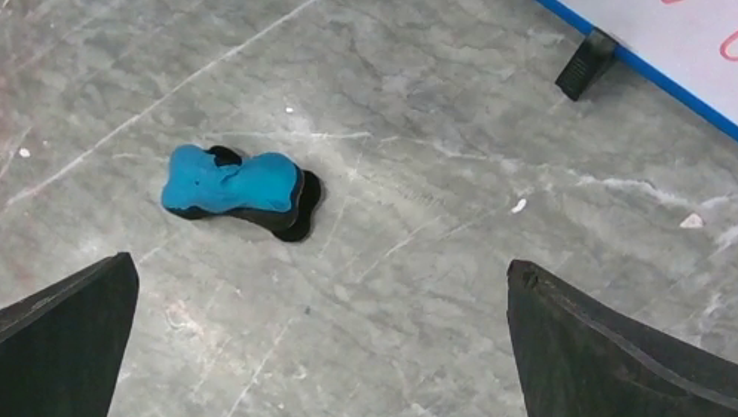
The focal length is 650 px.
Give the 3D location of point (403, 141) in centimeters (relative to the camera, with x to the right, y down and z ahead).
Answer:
(1.7, -3.4, 32.6)

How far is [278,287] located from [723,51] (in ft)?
0.740

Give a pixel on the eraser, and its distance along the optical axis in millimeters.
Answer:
(235, 184), 321 millimeters

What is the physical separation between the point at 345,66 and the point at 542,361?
24.5 centimetres

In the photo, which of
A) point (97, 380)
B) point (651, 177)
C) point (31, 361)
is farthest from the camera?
point (651, 177)

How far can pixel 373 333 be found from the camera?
12.42 inches

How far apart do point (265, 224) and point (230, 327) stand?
0.057 meters

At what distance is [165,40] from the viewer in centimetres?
37.0

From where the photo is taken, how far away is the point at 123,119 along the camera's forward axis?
36.8cm

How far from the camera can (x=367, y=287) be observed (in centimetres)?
31.9

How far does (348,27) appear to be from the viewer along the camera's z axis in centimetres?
34.3

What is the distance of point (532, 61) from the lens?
317mm

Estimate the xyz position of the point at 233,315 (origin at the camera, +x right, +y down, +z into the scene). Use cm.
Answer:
(-7.1, 5.5, 33.4)

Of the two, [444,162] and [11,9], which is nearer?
[444,162]

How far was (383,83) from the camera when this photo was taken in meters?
0.333

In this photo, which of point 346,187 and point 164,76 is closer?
point 346,187

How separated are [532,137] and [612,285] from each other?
0.077 metres

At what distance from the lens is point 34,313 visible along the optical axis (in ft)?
0.346
